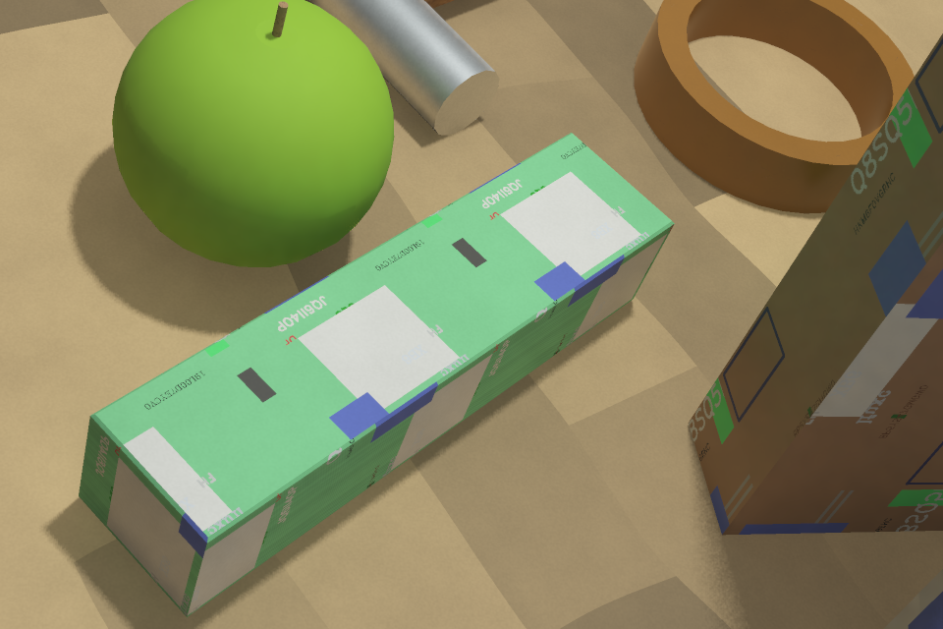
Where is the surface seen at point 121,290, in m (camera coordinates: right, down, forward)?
(-0.097, -0.007, 0.438)

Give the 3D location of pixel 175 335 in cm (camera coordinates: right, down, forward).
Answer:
(-8.1, 0.6, 43.3)

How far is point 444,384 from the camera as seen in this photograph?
0.404 meters

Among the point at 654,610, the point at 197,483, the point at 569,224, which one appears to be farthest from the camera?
the point at 569,224

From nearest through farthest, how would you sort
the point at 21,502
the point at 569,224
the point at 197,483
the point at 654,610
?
the point at 197,483, the point at 21,502, the point at 654,610, the point at 569,224

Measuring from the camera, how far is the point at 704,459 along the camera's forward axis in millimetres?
451

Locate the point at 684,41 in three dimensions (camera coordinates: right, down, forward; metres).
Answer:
(0.072, -0.092, 0.534)

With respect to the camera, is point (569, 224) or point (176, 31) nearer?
point (176, 31)

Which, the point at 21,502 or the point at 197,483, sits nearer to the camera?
the point at 197,483

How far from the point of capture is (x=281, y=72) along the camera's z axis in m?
0.407

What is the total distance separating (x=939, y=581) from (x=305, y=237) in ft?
0.613

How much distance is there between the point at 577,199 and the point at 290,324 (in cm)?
10.1

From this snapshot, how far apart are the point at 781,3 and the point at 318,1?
0.561ft

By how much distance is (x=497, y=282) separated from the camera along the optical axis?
426 mm

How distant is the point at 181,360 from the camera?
0.429m

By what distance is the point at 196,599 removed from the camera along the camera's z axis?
37.8cm

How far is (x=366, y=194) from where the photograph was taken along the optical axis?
42.9 centimetres

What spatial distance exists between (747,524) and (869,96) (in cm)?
19.8

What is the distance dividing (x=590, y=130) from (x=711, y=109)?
41 millimetres

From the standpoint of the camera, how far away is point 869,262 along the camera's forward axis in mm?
372

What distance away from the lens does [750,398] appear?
0.426 meters

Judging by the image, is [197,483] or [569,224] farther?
[569,224]

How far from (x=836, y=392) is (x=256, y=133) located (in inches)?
6.25
